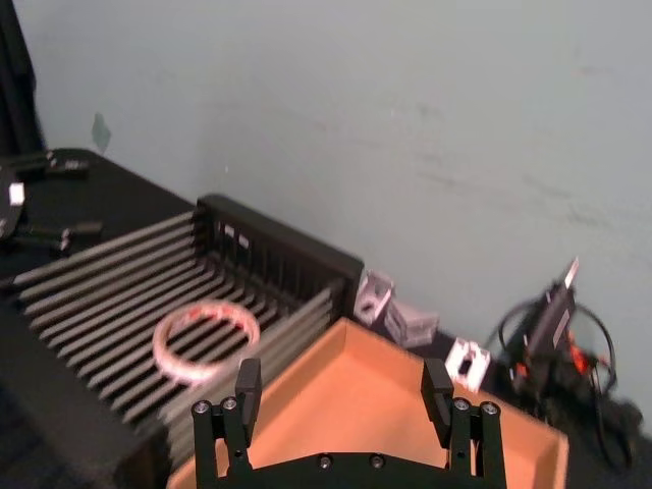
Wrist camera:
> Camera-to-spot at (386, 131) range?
That's 417 millimetres.
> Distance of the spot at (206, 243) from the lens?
The camera is 479 millimetres from the spot at (206, 243).
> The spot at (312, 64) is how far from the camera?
443 millimetres, roughly.
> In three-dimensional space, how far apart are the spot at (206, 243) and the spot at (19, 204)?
193 millimetres or so.
